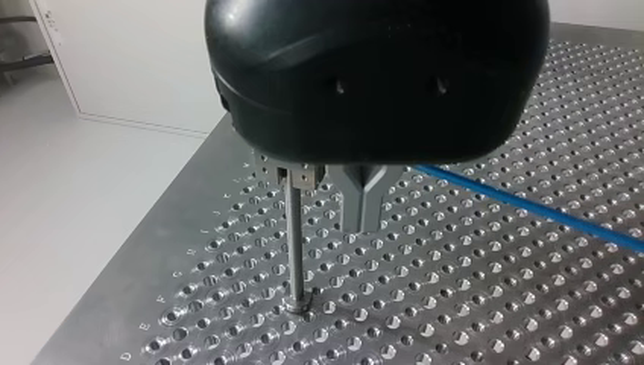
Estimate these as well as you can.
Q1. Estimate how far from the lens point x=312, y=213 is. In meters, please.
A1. ~0.350 m

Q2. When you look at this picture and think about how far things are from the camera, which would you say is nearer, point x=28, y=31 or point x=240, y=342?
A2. point x=240, y=342

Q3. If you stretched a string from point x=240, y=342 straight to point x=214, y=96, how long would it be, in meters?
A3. ~1.283 m

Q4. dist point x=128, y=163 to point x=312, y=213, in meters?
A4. ~1.288 m

